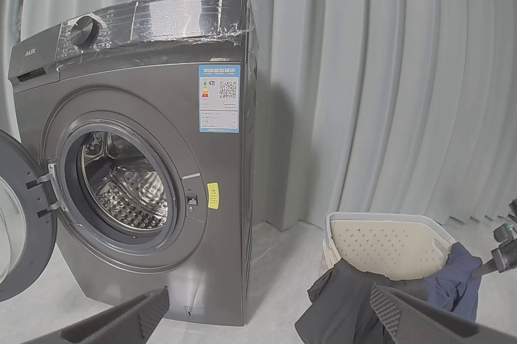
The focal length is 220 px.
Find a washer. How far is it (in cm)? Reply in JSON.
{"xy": [141, 197], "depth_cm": 71.0}
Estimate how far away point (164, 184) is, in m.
0.403
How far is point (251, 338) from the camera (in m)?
0.584
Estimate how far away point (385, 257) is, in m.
0.681
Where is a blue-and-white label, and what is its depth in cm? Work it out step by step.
Position in the image: (220, 97)
Endpoints: (219, 65), (219, 132)
Apparent size = 132 - 65 = 67 px
Physical size ≈ 11.0 cm
Depth = focal length * physical size / apparent size = 220 * 11.0 / 67 = 36.1 cm
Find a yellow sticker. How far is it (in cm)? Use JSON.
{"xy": [213, 195], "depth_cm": 40.6}
